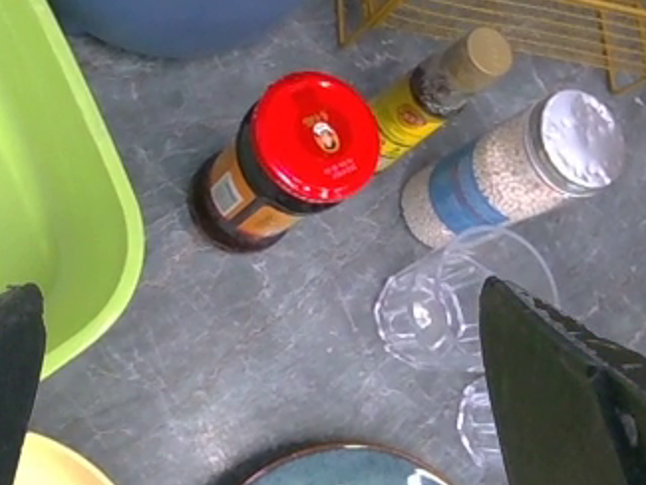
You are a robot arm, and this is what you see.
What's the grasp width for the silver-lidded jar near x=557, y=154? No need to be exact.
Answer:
5 cm
